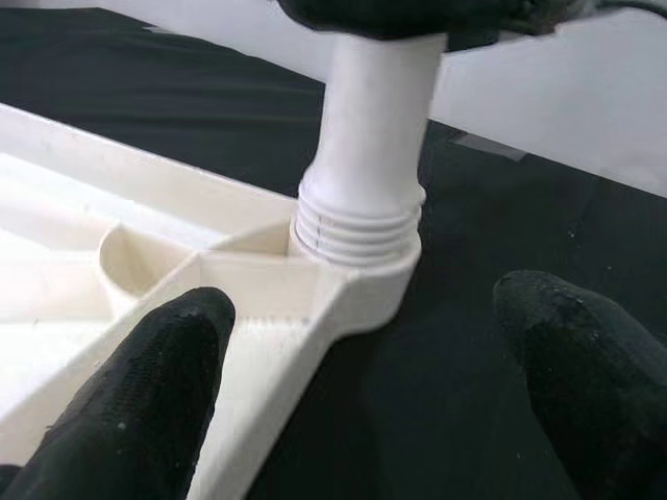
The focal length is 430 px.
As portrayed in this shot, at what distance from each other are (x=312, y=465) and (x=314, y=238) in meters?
0.101

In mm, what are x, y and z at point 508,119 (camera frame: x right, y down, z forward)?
(180, -138, 433)

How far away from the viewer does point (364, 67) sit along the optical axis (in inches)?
6.15

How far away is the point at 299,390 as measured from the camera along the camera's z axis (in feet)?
0.656

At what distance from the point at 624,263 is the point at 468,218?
126 millimetres

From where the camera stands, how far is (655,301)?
0.294 m

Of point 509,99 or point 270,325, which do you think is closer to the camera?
point 270,325

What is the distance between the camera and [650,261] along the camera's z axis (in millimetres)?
340

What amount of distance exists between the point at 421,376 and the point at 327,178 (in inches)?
4.60

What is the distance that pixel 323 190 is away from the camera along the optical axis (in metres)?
0.188

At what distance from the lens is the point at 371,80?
6.23 inches

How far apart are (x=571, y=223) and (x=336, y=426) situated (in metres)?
0.295

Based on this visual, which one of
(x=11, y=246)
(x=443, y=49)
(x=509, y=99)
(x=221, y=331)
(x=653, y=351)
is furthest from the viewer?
(x=509, y=99)

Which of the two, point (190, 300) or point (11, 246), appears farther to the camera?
point (11, 246)

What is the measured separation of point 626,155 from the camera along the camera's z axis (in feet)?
1.294

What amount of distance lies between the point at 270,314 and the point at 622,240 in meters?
0.325

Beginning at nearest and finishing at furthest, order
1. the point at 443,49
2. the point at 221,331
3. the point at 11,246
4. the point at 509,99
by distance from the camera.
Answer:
the point at 221,331, the point at 443,49, the point at 11,246, the point at 509,99

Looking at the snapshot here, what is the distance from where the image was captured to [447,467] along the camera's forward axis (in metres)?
0.191

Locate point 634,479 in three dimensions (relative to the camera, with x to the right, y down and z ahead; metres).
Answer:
(0.043, 0.033, 0.060)

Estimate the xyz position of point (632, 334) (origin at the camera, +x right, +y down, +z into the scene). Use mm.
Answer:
(49, 14, 69)

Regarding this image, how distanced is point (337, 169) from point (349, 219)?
0.023 metres

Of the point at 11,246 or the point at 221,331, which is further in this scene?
the point at 11,246

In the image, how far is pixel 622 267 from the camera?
0.325 meters
